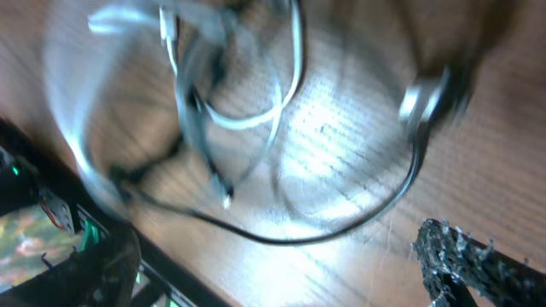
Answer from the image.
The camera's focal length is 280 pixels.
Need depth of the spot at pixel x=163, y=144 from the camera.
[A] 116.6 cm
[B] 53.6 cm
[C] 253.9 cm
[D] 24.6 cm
[D]
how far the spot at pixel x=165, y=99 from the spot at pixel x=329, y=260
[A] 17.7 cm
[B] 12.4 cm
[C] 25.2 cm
[A]
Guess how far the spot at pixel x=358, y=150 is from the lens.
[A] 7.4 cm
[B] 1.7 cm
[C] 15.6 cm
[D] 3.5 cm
[C]
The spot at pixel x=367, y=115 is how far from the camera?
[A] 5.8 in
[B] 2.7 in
[A]
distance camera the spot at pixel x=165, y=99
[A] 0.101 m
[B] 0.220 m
[B]
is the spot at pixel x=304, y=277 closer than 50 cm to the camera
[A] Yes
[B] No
[A]
